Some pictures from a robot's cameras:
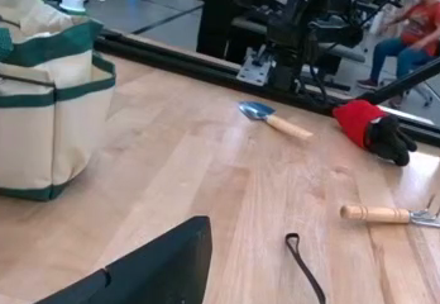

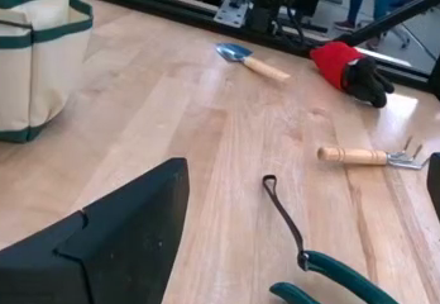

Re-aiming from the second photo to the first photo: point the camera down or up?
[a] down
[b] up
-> b
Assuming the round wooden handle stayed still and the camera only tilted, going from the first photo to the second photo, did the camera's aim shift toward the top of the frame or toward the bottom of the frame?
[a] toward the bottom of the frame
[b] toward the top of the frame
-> a
